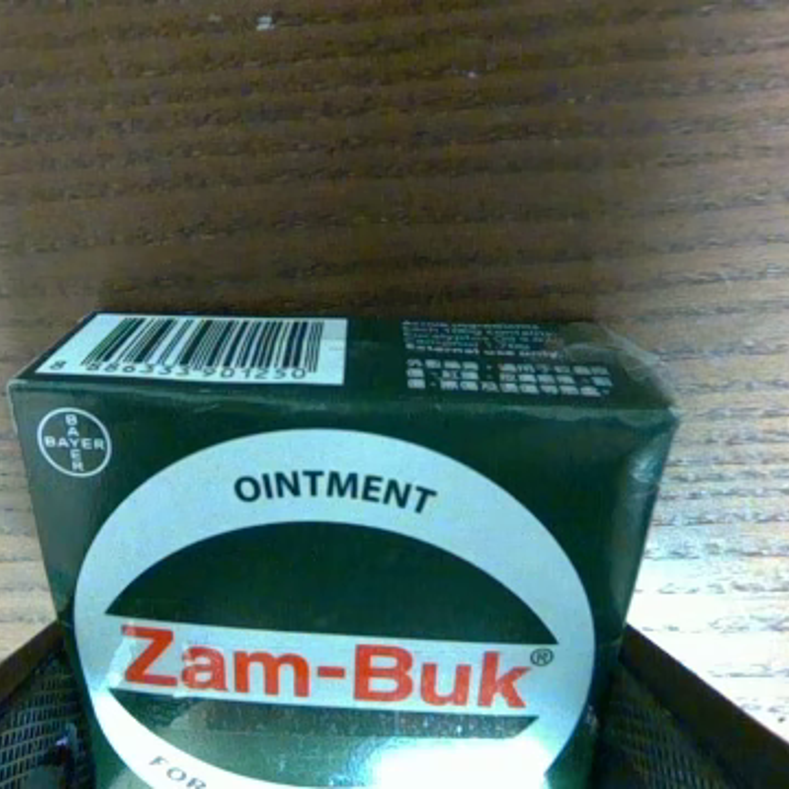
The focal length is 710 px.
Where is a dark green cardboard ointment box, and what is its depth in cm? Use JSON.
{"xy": [347, 494], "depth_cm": 6.5}
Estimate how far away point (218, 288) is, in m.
0.088
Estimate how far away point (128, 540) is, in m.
0.069
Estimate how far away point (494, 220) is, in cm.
8.3
